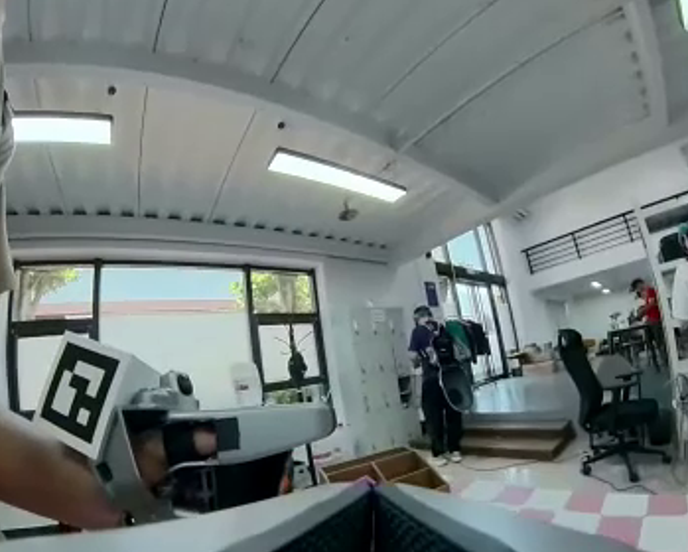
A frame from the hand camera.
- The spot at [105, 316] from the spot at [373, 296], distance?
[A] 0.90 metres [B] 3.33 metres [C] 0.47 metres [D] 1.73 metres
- B
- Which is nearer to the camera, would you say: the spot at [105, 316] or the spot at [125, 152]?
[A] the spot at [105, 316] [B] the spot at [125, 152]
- B
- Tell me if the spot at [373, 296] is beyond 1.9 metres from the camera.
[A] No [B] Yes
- B
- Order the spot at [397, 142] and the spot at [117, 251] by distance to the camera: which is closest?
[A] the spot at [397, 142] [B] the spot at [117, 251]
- A
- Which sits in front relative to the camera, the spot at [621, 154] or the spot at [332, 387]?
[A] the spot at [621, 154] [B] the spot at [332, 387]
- A
